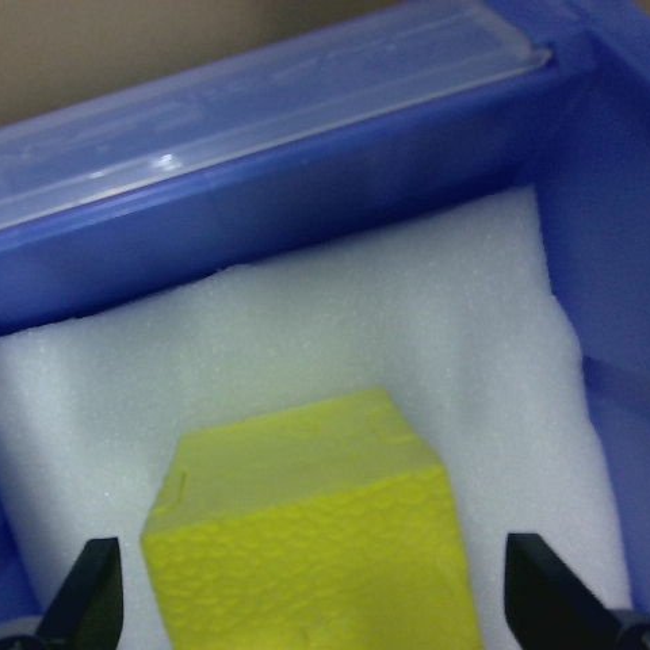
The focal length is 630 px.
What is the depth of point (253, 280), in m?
0.188
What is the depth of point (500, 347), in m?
0.189
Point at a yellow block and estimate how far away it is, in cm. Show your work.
Pixel: (310, 535)
Endpoints: (149, 571), (455, 513)
Apparent span = sqrt((455 - 149)^2 + (571 - 513)^2) = 311 px
Actual span: about 6.8 cm
Depth = focal length * actual span / apparent span = 630 * 6.8 / 311 = 13.8 cm
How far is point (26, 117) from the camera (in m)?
0.199
